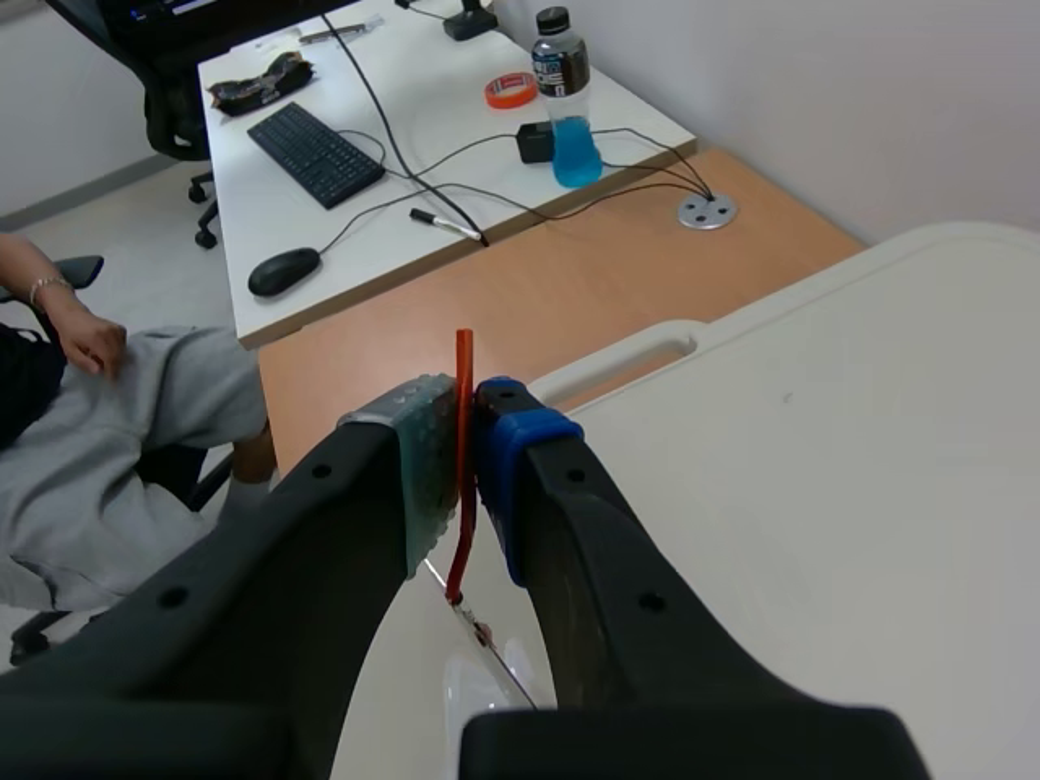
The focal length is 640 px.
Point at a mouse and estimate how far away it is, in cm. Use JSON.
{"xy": [286, 268], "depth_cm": 88.4}
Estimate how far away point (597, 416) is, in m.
0.368
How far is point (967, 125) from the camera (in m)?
0.537
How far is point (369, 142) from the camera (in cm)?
111.8
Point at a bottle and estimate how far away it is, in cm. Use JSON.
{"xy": [561, 52], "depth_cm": 75.7}
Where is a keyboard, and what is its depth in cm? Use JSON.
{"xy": [316, 155], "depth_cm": 110.3}
